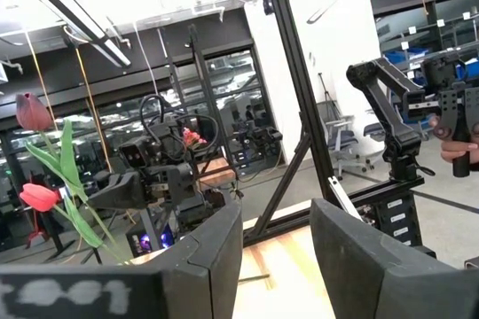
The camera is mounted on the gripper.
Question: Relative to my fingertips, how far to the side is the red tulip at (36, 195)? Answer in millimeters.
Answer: left 325

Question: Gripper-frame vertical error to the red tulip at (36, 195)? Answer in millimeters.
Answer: down 131

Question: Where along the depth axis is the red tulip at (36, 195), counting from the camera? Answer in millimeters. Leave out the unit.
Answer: 412

